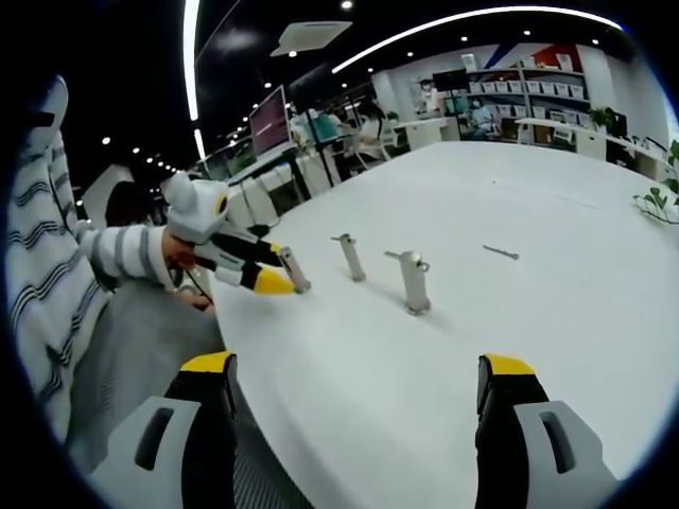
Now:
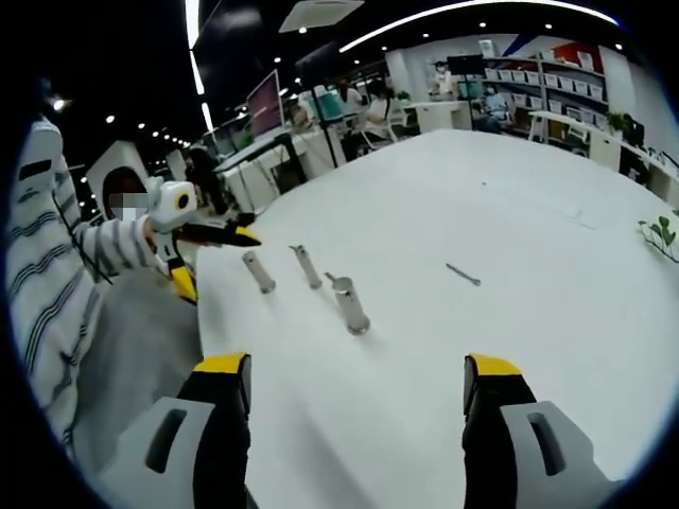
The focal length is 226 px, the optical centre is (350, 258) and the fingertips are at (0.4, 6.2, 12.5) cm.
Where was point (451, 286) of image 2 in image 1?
[492, 263]
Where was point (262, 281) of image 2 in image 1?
[297, 281]
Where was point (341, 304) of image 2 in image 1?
[406, 281]
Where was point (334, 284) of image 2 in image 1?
[401, 258]
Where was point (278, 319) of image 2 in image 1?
[323, 313]
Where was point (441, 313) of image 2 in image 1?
[492, 285]
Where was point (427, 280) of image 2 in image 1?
[469, 260]
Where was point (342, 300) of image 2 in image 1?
[409, 275]
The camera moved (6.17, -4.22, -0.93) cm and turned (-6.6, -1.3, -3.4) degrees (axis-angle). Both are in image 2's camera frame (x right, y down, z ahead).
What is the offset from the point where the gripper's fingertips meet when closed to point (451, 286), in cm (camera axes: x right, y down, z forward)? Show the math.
Match in image 1: (492, 263)
Lens distortion: too large to triangulate
Depth by eye: about 23.6 cm
Right of the camera: about 11.4 cm
Down from the camera: about 3.2 cm
From the fingertips = (right, down, depth) - fingertips = (11.4, 3.2, 23.6) - (0.4, 6.2, 12.5) = (11.0, -3.0, 11.1) cm
Between the fingers? no
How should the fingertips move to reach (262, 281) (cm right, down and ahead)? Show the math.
Match in image 1: (297, 281)
Lens distortion: too large to triangulate
Depth by eye: about 30.3 cm
Right of the camera: about -12.5 cm
Down from the camera: about 3.3 cm
From the fingertips = (right, down, depth) - fingertips = (-12.5, 3.3, 30.3) - (0.4, 6.2, 12.5) = (-12.9, -2.9, 17.8) cm
Between the fingers? no
